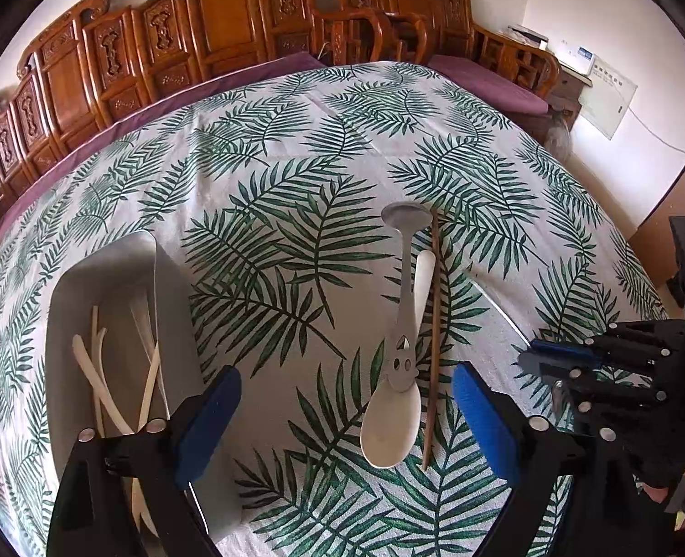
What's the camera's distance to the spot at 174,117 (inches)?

14.4 inches

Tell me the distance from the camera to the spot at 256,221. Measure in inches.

9.1 inches

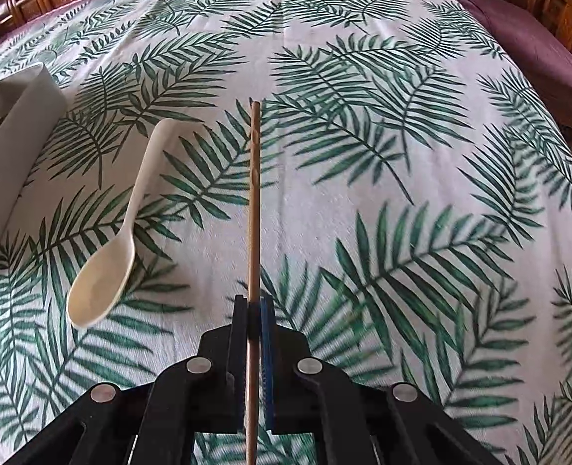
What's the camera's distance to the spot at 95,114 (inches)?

8.7 inches

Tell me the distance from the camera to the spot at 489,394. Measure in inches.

4.8 inches

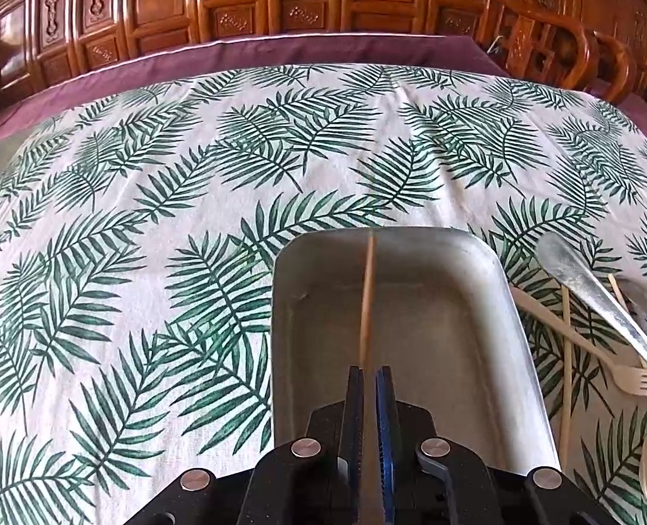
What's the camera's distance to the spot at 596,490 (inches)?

5.4 inches

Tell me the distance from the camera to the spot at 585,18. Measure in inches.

31.8 inches

